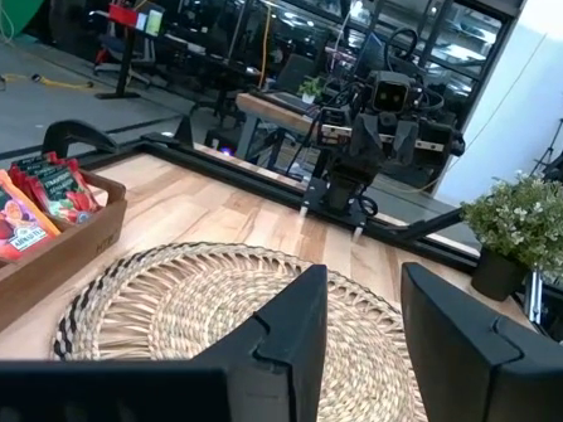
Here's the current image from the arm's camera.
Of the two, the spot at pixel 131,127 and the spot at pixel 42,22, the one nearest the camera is the spot at pixel 131,127.
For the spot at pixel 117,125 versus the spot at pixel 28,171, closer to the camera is the spot at pixel 28,171.
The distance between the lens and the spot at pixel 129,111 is 417 centimeters.
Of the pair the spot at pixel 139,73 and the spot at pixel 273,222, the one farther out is the spot at pixel 139,73.
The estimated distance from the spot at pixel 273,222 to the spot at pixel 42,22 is 555 centimeters.
